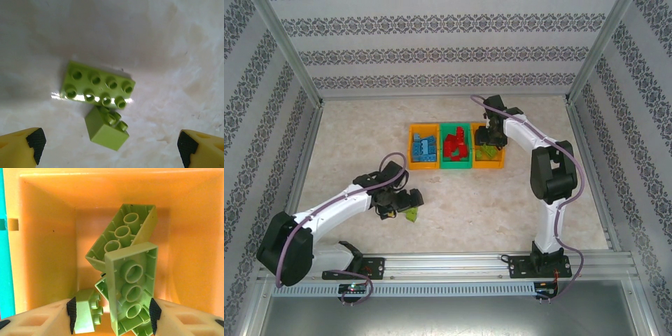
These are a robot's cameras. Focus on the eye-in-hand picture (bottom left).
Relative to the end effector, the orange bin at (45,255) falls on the left.
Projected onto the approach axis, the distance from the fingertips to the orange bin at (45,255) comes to 2.1 cm.
